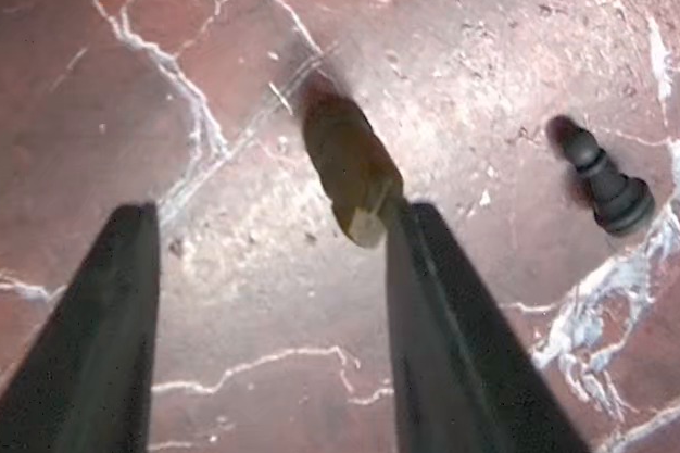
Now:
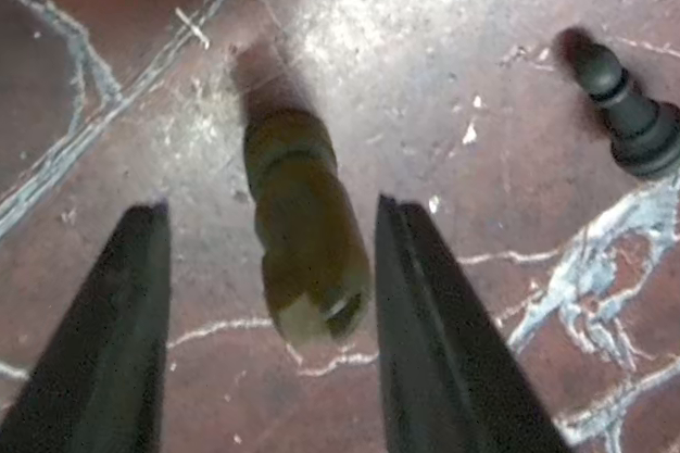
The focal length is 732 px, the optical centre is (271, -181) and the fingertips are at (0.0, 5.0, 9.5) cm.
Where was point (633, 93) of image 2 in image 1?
[608, 167]
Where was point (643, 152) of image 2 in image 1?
[616, 212]
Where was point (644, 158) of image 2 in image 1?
[617, 216]
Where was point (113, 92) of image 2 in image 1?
[220, 146]
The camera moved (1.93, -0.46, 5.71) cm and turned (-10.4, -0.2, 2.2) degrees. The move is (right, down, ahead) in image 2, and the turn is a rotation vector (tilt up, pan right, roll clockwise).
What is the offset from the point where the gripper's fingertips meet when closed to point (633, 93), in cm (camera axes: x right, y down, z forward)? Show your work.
Same point in image 1: (608, 167)
Lens distortion: small, but non-square pixels can throw off triangulation
Depth by eye ≈ 14.0 cm
Right of the camera ≈ 6.9 cm
Down from the camera ≈ 4.9 cm
Offset = (right, down, depth) - fingertips = (6.9, 4.9, 14.0) - (0.0, 5.0, 9.5) = (6.9, -0.1, 4.5) cm
Between the fingers? no
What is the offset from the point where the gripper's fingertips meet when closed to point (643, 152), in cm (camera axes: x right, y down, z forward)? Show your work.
Same point in image 1: (616, 212)
Lens distortion: small, but non-square pixels can throw off triangulation
Depth by eye ≈ 13.8 cm
Right of the camera ≈ 7.0 cm
Down from the camera ≈ 5.9 cm
Offset = (right, down, depth) - fingertips = (7.0, 5.9, 13.8) - (0.0, 5.0, 9.5) = (7.0, 0.9, 4.3) cm
Between the fingers? no
